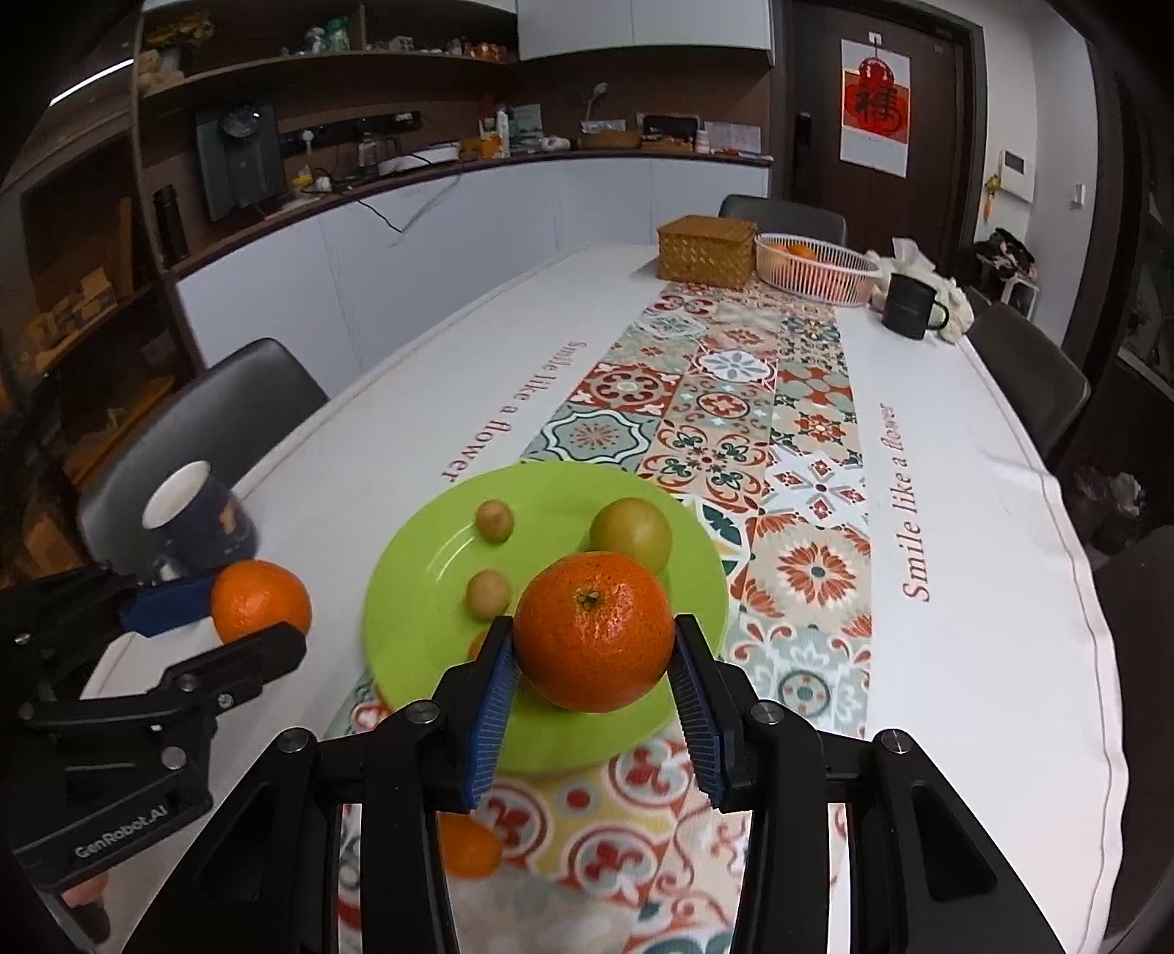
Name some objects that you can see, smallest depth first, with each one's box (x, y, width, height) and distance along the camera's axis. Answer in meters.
yellow-green round fruit: [465, 569, 47, 53], 0.247 m
yellow-green round fruit: [590, 498, 82, 76], 0.249 m
green plate: [364, 462, 364, 311], 0.251 m
yellow-green round fruit: [474, 500, 40, 45], 0.289 m
black mug: [882, 274, 67, 66], 0.540 m
white plastic basket: [755, 233, 126, 73], 0.623 m
brown woven basket: [657, 215, 99, 73], 0.660 m
dark gray chair: [719, 194, 128, 52], 0.961 m

